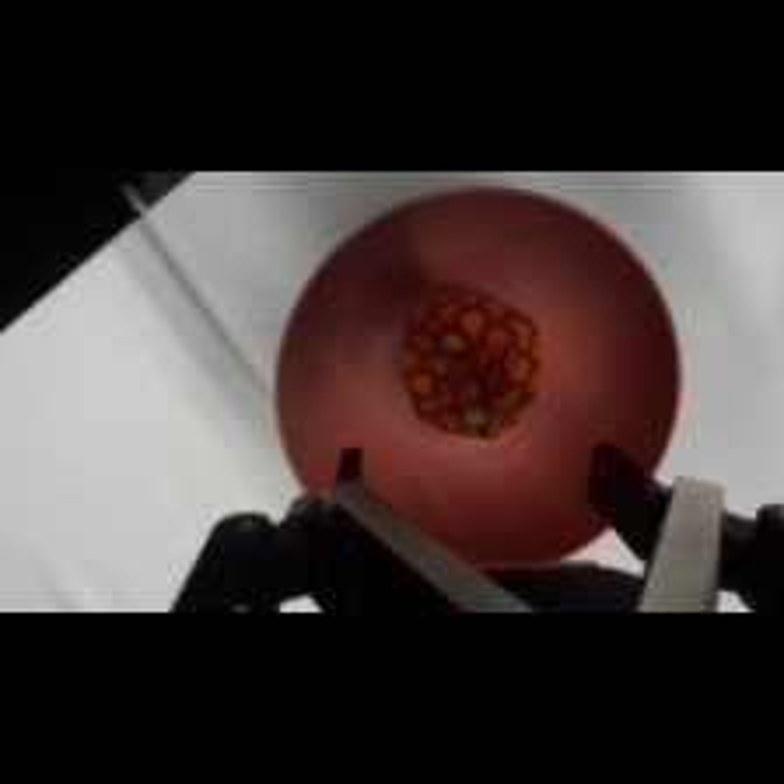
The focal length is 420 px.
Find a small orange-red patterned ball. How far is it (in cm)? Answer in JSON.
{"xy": [470, 362], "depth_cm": 22.6}
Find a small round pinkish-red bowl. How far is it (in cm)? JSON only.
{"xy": [351, 299], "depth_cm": 20.8}
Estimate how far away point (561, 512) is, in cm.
21.2
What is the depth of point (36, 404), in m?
0.25
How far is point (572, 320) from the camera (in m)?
0.21
